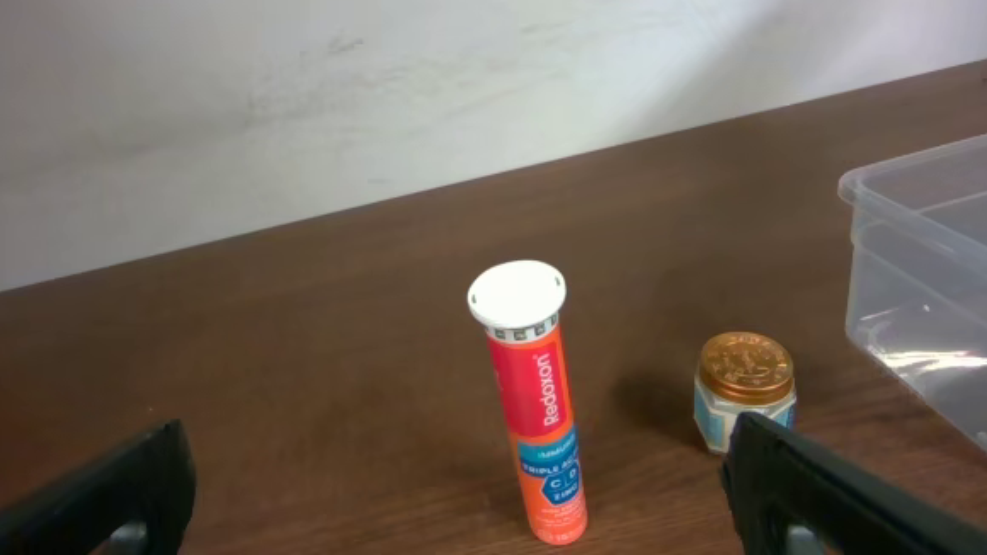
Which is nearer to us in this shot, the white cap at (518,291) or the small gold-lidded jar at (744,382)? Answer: the white cap
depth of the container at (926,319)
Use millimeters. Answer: 253 mm
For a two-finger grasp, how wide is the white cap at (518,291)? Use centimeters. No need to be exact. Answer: 3 cm
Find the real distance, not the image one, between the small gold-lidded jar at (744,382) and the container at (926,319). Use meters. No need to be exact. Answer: 0.10 m
